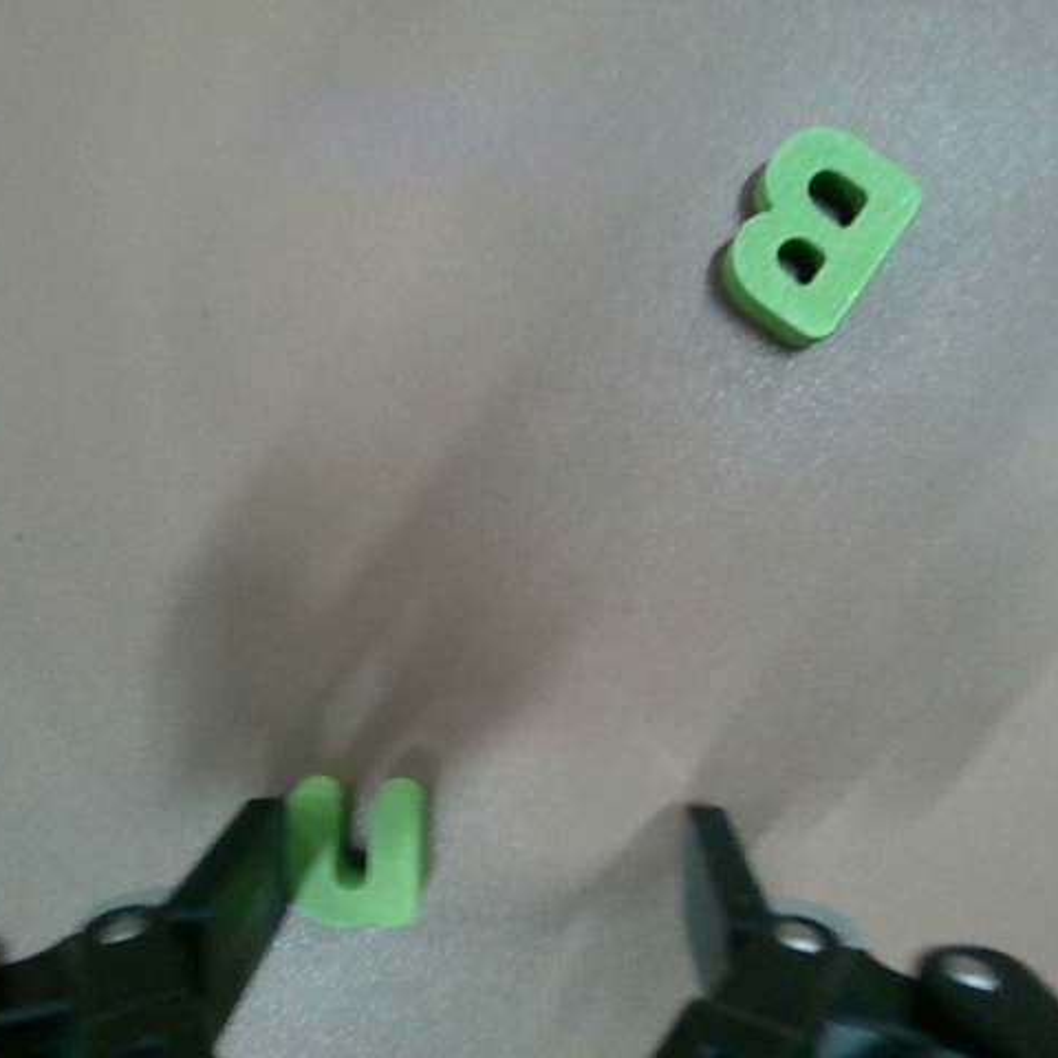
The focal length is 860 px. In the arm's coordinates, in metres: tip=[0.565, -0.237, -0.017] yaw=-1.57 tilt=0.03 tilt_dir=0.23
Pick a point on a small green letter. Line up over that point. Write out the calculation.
Small green letter: pixel (834, 203)
Where the gripper would land: (486, 861)
Error right in the image ≈ 0.062 m
Error up in the image ≈ 0.120 m
Image right, in the arm's axes = (cos(yaw), sin(yaw)) = (cos(-1.57), sin(-1.57)) = (0.001, -1.000)
Image up, in the arm's axes = (-sin(yaw), cos(yaw)) = (1.000, 0.001)
Move = error right * image right + error up * image up = 0.062 * (0.001, -1.000) + 0.120 * (1.000, 0.001) = (0.120, -0.062) m
New position = tip + move = (0.565, -0.237) + (0.120, -0.062) = (0.685, -0.299) m
Distance to move = sqrt(0.120^2 + (-0.062)^2) = 0.135 m
Lined up before moving (within 0.02 m)? 0.135 >= 0.02, so no
